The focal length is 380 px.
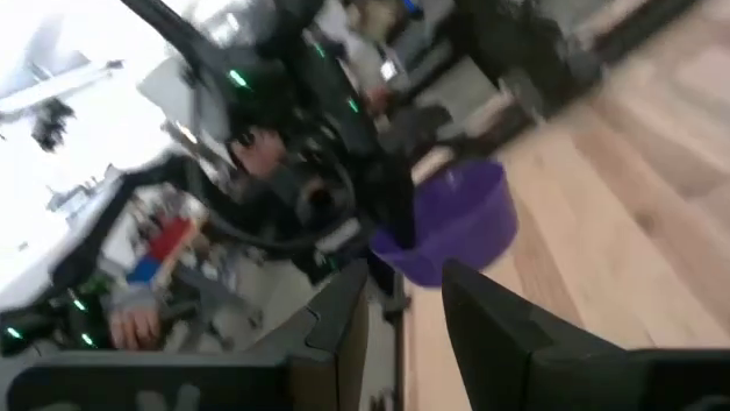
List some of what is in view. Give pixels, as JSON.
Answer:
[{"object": "held bowl", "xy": [455, 221]}]

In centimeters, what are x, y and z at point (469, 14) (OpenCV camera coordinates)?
(15.1, -27.6, 54.3)

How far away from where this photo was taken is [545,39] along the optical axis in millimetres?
544

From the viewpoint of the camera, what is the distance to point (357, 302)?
79 millimetres

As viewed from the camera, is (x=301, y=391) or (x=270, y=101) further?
(x=270, y=101)

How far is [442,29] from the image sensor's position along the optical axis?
1103 millimetres

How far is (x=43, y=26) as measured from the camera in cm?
329.4

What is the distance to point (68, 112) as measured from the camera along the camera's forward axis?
11.827ft

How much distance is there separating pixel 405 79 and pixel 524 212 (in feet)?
2.532

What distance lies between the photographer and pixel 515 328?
65mm

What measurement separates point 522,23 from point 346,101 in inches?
13.98

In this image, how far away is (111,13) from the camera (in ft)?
11.225

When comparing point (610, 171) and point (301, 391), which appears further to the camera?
point (610, 171)

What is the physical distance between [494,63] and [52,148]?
4508 mm

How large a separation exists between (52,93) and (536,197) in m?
4.441

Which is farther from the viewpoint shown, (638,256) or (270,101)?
(638,256)

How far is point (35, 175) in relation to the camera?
3731 mm

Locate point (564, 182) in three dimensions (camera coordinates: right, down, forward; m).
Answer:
(0.262, -0.031, 0.491)
